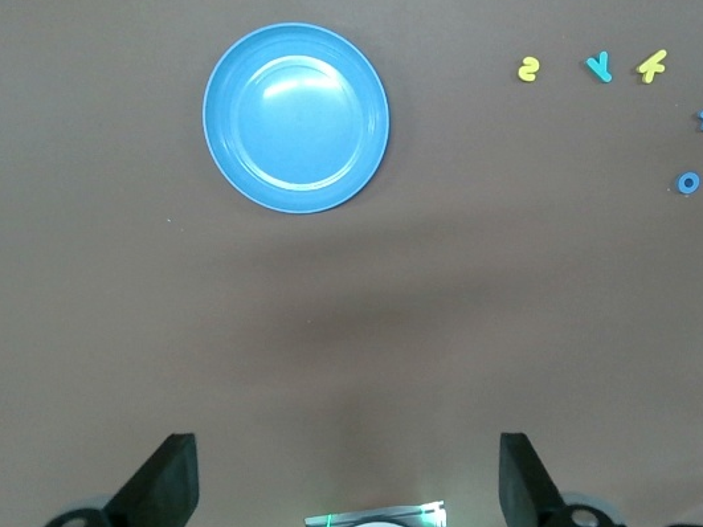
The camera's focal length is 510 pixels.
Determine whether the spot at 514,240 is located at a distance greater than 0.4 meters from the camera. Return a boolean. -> true
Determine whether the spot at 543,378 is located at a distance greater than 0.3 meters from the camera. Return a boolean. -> true
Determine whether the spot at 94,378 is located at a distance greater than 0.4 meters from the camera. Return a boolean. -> true
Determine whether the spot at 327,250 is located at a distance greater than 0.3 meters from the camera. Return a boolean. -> true
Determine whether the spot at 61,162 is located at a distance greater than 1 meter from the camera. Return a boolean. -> false
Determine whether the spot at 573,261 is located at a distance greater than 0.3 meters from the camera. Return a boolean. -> true
